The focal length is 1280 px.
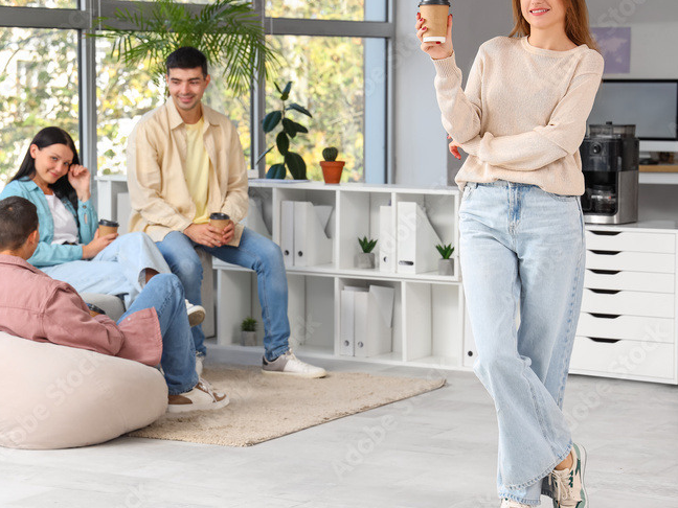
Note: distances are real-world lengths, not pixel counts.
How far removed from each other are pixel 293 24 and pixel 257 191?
201 cm

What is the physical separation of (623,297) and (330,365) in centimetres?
132

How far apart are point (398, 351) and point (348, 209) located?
2.30ft

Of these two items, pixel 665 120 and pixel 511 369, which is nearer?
pixel 511 369

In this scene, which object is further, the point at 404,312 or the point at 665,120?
the point at 665,120

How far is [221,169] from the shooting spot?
549cm

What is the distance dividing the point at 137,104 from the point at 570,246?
13.4 ft

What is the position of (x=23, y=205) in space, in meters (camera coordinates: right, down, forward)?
(-1.00, -0.15, 4.02)

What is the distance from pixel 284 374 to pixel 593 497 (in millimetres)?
2039

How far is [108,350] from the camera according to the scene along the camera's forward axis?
408 cm

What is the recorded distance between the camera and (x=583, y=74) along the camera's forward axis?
3.13 metres

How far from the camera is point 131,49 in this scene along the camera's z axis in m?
6.06

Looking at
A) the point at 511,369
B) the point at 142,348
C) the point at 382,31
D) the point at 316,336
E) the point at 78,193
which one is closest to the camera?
the point at 511,369

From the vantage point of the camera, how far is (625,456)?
4069 millimetres

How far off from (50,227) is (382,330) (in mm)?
1668

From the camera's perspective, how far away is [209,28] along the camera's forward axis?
20.3ft

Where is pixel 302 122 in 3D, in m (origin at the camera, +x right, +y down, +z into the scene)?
(-0.23, -0.84, 8.14)

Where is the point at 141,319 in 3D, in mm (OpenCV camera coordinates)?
(-657, 218, 4239)

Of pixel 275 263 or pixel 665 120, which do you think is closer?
pixel 275 263

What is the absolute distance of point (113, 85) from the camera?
6655 millimetres

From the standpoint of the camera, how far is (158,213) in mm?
5361

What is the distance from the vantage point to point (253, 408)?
4701 millimetres

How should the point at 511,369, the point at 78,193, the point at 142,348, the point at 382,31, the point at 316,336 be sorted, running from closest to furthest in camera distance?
the point at 511,369, the point at 142,348, the point at 78,193, the point at 316,336, the point at 382,31
